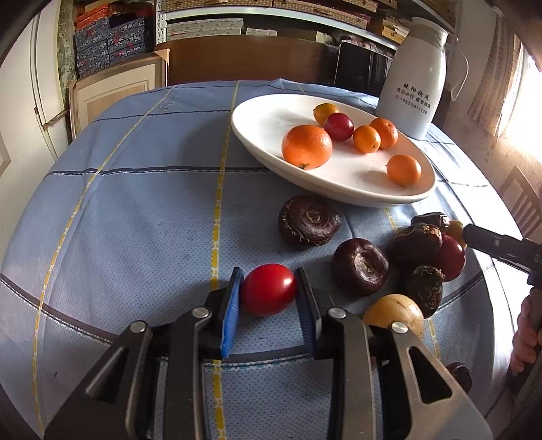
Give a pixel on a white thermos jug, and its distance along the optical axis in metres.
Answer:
(413, 91), 0.283 metres

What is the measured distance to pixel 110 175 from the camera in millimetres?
179

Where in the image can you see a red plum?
(452, 259)

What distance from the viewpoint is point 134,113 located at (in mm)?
291

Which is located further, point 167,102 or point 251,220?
point 167,102

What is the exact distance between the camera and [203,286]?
12.2 cm

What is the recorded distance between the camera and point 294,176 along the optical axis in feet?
0.497

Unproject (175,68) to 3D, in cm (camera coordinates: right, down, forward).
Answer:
(-46.2, -77.4, 75.7)

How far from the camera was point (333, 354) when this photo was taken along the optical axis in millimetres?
66

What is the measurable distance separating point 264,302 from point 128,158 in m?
0.225

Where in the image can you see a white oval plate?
[257,142]

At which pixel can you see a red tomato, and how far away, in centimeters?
(268,289), 10.2 centimeters

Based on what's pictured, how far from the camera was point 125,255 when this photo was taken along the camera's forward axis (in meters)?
0.127

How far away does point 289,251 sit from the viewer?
0.478 ft

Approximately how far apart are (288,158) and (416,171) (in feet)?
0.468

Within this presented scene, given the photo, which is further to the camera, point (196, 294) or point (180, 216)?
point (180, 216)

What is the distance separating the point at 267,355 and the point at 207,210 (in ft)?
0.381

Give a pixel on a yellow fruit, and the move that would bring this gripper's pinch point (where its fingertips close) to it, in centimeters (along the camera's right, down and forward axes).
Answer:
(393, 311), offset (6.9, 1.4, -3.9)

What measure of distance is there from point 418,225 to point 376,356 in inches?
4.12

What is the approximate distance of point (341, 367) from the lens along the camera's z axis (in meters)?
0.051

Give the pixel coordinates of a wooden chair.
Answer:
(522, 200)

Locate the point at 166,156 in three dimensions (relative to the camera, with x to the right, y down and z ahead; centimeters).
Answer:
(-11.4, -7.5, 20.6)

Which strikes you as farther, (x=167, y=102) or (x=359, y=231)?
(x=167, y=102)
